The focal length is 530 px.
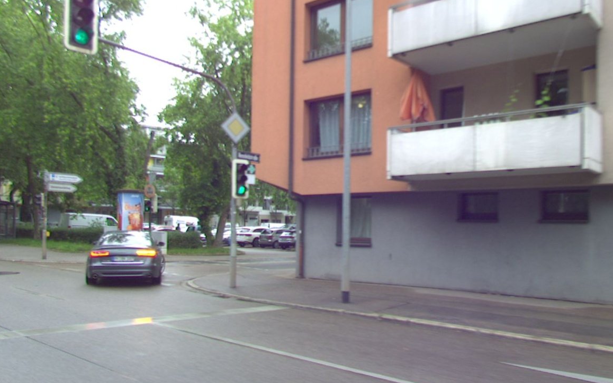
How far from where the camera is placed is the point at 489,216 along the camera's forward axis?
12031mm

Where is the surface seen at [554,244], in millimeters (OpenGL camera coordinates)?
(5213, -1071, -10767)

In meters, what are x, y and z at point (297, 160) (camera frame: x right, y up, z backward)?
(-0.25, 0.87, -15.23)

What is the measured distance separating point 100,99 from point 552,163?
2545 cm

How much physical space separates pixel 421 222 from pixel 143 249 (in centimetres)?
705

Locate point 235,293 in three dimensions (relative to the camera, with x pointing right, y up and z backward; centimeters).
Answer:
(-171, -243, -1293)

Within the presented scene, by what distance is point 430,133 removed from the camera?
446 inches

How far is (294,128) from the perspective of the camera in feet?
50.4

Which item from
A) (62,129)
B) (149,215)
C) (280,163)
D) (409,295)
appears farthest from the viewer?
(62,129)

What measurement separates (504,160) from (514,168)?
27 centimetres

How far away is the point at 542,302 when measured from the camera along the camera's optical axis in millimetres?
10561

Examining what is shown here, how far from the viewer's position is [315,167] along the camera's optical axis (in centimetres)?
1477

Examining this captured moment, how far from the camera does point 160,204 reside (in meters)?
25.6

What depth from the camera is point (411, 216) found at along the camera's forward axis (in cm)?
1306

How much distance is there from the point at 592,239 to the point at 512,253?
5.48ft

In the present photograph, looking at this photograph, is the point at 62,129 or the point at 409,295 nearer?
the point at 409,295

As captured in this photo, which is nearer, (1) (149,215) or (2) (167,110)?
(1) (149,215)

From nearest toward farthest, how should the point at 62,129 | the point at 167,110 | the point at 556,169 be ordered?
1. the point at 556,169
2. the point at 62,129
3. the point at 167,110

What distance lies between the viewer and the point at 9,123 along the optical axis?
28.7 metres

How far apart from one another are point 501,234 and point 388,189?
9.68 feet

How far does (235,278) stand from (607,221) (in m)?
10.5

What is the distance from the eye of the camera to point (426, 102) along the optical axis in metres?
12.1

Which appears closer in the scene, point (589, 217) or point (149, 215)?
point (589, 217)
